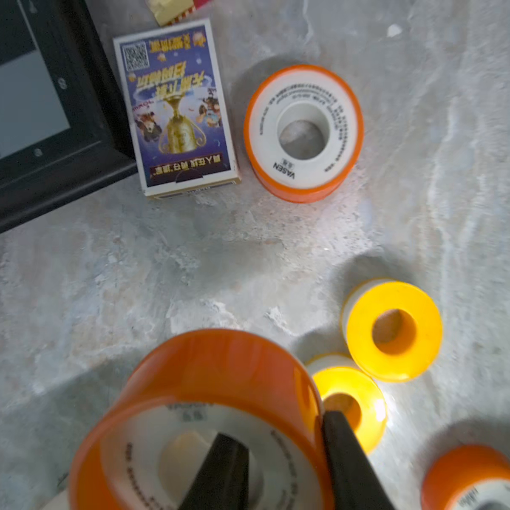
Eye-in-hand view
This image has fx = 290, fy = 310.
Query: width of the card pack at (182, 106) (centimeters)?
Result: Approximately 5.9 cm.
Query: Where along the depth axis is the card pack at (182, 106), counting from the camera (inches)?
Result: Approximately 7.0 in.
